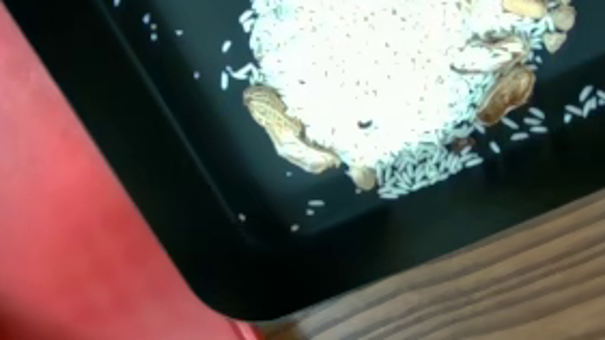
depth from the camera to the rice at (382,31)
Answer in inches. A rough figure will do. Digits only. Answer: 9
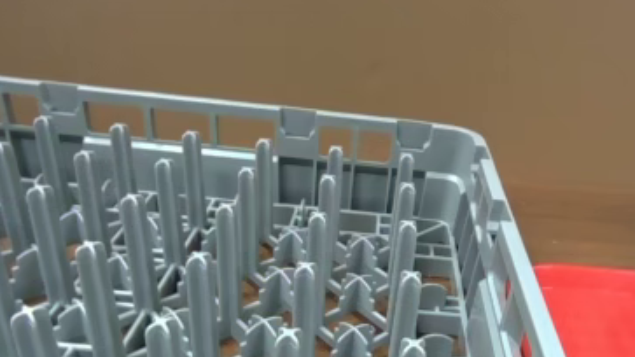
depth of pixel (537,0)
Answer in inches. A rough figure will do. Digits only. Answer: 21
